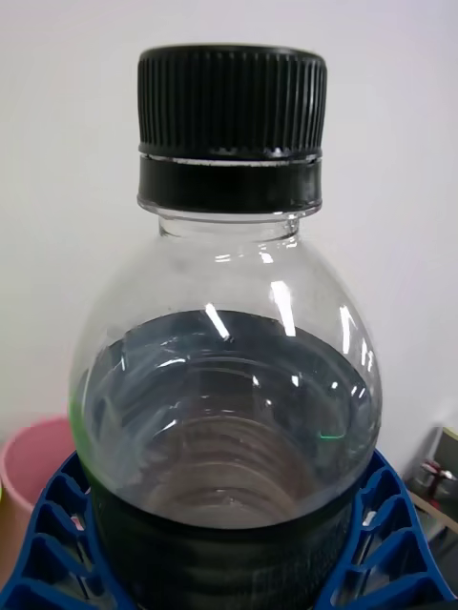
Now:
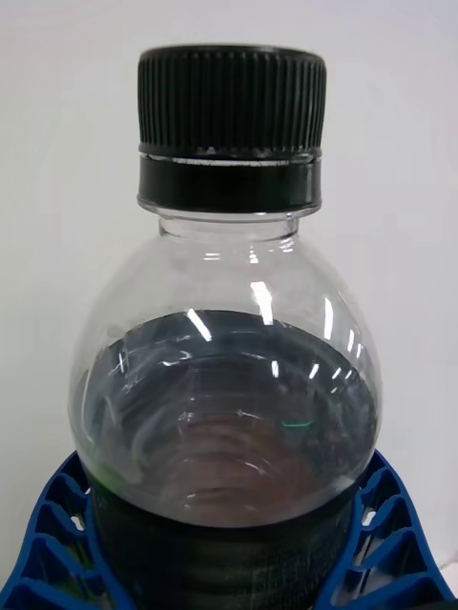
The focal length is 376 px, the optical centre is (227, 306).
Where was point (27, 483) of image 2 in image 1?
[33, 344]
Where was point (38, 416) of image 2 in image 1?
[48, 301]
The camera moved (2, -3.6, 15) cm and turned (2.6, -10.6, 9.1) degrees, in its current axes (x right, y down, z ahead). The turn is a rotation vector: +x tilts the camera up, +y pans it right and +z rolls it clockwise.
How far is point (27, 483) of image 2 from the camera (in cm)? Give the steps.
In image 1: (33, 344)
Lens distortion: small
Without the rotation = (33, 344) rotated by (-2.6, 10.6, -9.1) degrees = (122, 381)
Disparity in y = 381 − 483 = -102 px
Pixels from centre = 381 − 306 = 75 px
Depth = (focal length × move down − pixels from centre × move ahead) / disparity = (376 × (-3.6) − 75 × 15) / (-102) = (-1353.6 − 1125) / (-102) = -2478.6 / (-102) = 24.3 cm
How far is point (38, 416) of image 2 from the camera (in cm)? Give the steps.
In image 1: (48, 301)
Lens distortion: small
Without the rotation = (48, 301) rotated by (-2.6, 10.6, -9.1) degrees = (129, 339)
Disparity in x = 129 − 38 = 91 px
Pixels from centre = 129 − 227 = -98 px
Depth = (focal length × move right − pixels from centre × move ahead) / disparity = (376 × 2 − (-98) × 15) / 91 = (752 − (-1470)) / 91 = 2222 / 91 = 24.4 cm
